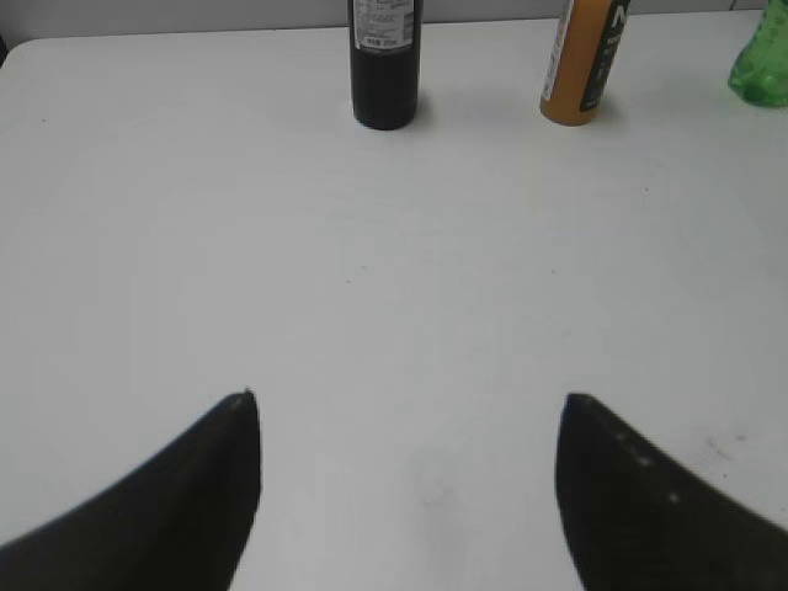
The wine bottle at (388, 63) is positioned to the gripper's left.
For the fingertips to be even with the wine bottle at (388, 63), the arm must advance 44 cm.
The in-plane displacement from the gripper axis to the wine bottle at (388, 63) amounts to 1 cm to the left and 6 cm up.
